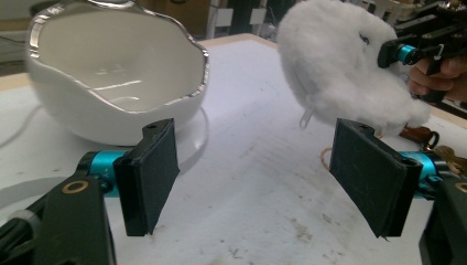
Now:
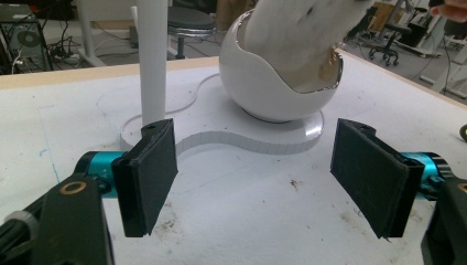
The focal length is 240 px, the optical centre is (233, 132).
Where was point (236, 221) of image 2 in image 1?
out of view
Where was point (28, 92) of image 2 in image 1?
out of view
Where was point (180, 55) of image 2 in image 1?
hidden
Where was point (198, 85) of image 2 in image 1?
[36, 108]
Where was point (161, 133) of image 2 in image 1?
on the gripper
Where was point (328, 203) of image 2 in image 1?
[196, 249]
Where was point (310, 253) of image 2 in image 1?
out of view
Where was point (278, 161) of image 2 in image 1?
hidden
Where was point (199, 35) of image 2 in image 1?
hidden
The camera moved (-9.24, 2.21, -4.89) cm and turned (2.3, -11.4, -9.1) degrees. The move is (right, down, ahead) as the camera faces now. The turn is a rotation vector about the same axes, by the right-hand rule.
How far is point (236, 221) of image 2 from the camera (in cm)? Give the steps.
Same point in image 1: out of view, so can't triangulate
Estimated depth: about 18.4 cm
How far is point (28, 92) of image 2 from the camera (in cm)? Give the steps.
Same point in image 1: out of view, so can't triangulate
Estimated depth: about 25.7 cm
